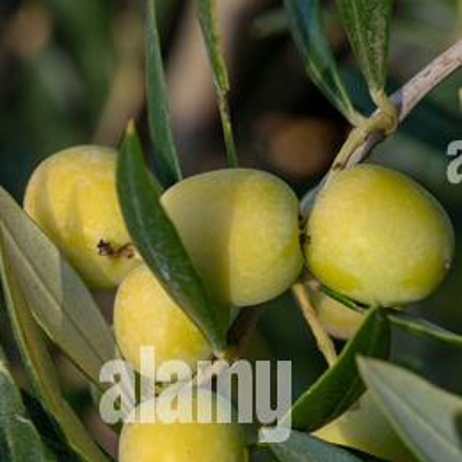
**The yellow olive at (379, 237) — how wide is it in reality? In inches, please. Answer in JSON.**
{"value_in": 0.9}

